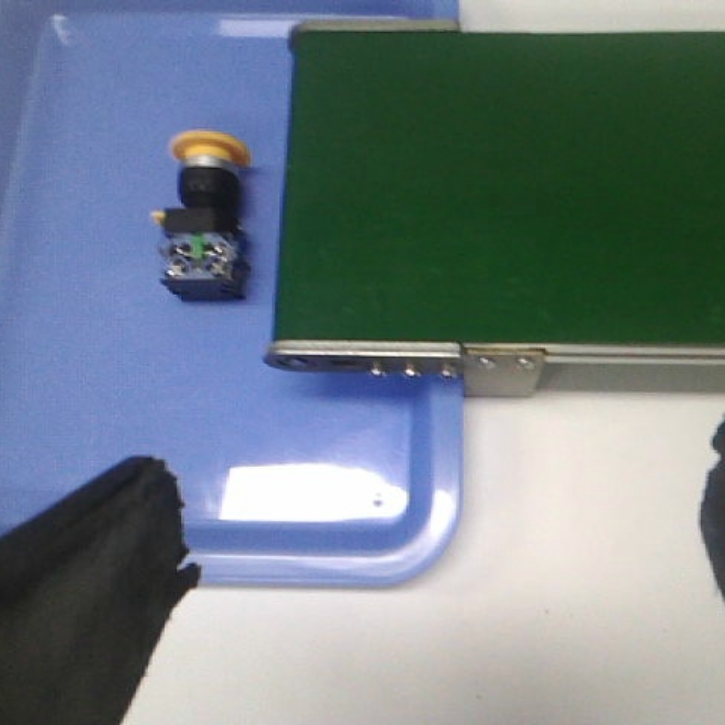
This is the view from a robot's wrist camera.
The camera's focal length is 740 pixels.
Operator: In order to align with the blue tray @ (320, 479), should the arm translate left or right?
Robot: left
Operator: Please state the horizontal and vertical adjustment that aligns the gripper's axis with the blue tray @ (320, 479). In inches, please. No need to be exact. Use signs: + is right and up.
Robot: (-2, -4)
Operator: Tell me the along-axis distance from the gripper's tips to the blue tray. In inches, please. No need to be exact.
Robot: 8
